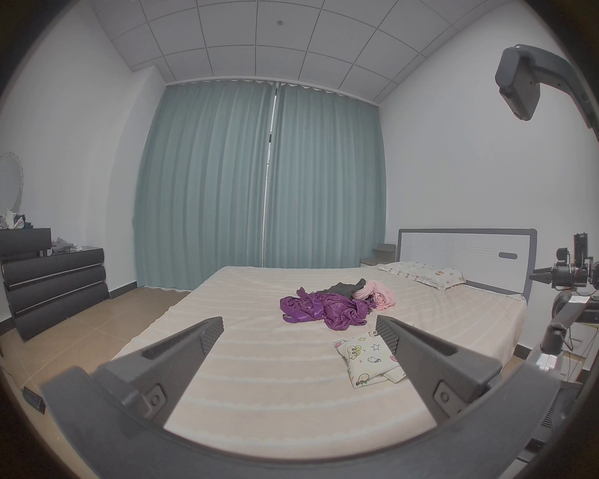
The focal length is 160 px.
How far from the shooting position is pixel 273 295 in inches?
33.23

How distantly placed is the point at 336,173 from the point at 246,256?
1.460 metres

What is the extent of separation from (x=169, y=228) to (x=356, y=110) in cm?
296.7

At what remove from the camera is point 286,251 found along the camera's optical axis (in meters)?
1.829

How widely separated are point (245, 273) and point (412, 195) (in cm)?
195.3

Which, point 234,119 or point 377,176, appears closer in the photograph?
point 234,119

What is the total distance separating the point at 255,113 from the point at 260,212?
4.227 ft

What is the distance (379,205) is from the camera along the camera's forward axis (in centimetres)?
205.4

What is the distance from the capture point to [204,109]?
1534 mm

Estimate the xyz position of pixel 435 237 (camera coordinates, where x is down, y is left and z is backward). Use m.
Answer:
(-0.020, -1.332, -1.290)

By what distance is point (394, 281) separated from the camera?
1146mm

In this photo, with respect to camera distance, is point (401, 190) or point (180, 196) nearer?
point (180, 196)

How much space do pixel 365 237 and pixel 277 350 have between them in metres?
1.943

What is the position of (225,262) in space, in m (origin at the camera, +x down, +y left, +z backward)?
(0.257, 0.812, -1.689)

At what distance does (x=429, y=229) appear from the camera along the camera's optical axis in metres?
1.369

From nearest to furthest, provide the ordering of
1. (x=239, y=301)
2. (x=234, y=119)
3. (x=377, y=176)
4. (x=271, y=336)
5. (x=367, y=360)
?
(x=367, y=360), (x=271, y=336), (x=239, y=301), (x=234, y=119), (x=377, y=176)

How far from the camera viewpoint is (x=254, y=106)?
165.5 centimetres

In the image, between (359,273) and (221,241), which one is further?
(221,241)

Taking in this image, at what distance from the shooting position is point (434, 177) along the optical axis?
129.2cm

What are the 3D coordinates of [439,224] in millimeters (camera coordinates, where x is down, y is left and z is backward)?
(-141, -1366, -1262)

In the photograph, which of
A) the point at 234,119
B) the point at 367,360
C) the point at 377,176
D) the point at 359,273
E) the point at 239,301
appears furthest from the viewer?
the point at 377,176

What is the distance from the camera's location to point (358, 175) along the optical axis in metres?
1.971

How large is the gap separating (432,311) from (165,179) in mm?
2612
